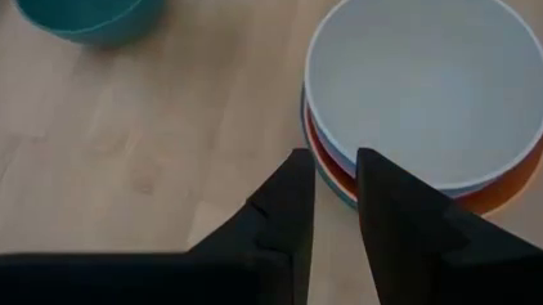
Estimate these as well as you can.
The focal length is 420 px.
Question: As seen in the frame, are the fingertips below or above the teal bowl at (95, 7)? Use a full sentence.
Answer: The fingertips appear below the teal bowl at (95, 7) in the frame.

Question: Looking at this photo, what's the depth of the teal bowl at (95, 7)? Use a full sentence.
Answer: The camera is separated from the teal bowl at (95, 7) by 44.6 centimetres.

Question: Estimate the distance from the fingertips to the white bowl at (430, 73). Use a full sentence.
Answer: The gap between the jaw tips and the white bowl at (430, 73) is about 20.0 centimetres.

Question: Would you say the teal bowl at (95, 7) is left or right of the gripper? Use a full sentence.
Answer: To bring the tool in line with the teal bowl at (95, 7), nudge it left.

